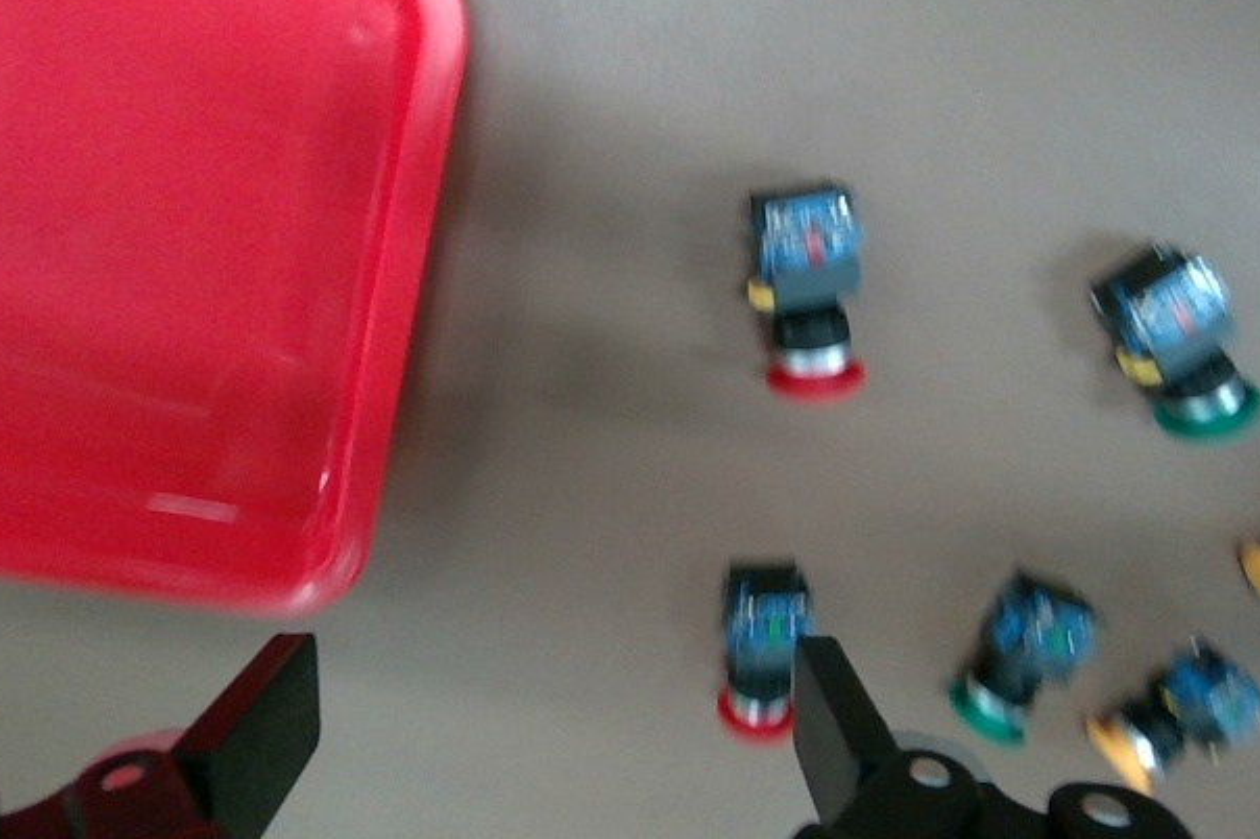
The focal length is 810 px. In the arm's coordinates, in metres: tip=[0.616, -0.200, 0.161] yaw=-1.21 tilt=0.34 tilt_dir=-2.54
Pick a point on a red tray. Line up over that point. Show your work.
Red tray: pixel (201, 44)
Spot straight below the gripper: (546, 330)
Error right in the picture: about -0.112 m
Error up in the picture: about 0.109 m
Picture right, in the arm's axes = (cos(yaw), sin(yaw)) = (cos(-1.21), sin(-1.21)) = (0.353, -0.936)
Picture up, in the arm's axes = (-sin(yaw), cos(yaw)) = (0.936, 0.353)
Move = error right * picture right + error up * picture up = -0.112 * (0.353, -0.936) + 0.109 * (0.936, 0.353) = (0.062, 0.143) m
Goal = tip + move = (0.616, -0.200) + (0.062, 0.143) = (0.678, -0.057) m
Length of the move = sqrt(0.062^2 + 0.143^2) = 0.156 m
Lined up to begin with (within 0.02 m)? 0.156 >= 0.02, so no
